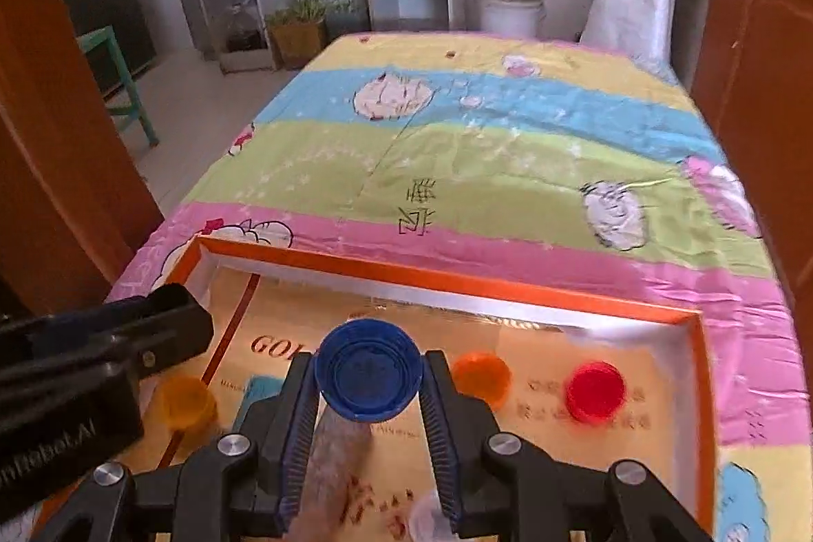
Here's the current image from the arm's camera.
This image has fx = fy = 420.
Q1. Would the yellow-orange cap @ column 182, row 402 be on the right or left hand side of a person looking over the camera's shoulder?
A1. Left.

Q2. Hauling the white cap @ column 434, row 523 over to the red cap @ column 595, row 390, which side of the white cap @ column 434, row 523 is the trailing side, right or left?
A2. Left.

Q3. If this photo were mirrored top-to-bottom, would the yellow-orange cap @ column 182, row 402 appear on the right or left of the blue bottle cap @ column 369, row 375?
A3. Left.

